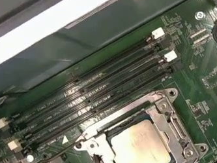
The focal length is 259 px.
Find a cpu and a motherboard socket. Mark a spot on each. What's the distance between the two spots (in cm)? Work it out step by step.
Cpu: pixel (138, 147), depth ~ 22.3 cm
Motherboard socket: pixel (172, 118), depth ~ 22.3 cm
Gap across the image ~ 3.8 cm
Depth gap = 22.3 - 22.3 = 0.0 cm
Distance = sqrt(gap across the image**2 + depth gap**2) = sqrt(3.8**2 + 0.0**2) = 3.8 cm
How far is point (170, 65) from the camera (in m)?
0.217
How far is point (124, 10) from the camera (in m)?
0.148
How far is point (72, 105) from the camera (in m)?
0.228
